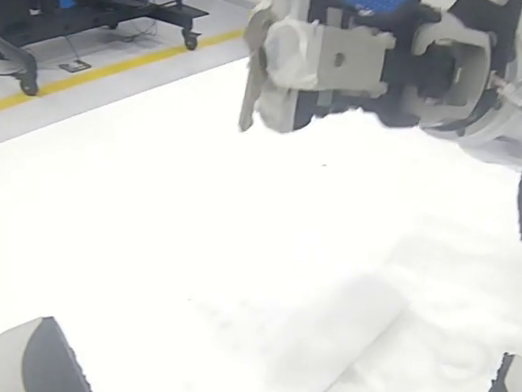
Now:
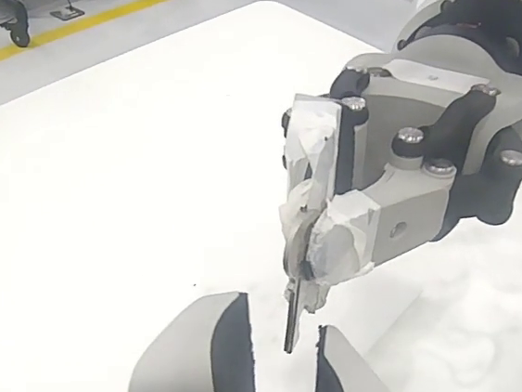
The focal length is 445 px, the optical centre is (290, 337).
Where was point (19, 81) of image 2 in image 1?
[25, 125]
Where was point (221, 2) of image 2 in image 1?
[220, 59]
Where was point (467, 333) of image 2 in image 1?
[448, 348]
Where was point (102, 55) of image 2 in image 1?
[106, 104]
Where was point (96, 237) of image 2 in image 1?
[99, 255]
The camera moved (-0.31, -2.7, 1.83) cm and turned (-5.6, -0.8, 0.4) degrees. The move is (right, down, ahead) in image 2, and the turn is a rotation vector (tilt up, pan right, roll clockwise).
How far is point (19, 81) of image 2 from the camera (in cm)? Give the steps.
Same point in image 1: (25, 125)
Lens distortion: too large to triangulate
Depth by eye ≈ 172.5 cm
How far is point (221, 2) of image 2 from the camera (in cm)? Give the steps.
Same point in image 1: (220, 59)
Lens distortion: too large to triangulate
Depth by eye ≈ 230.6 cm
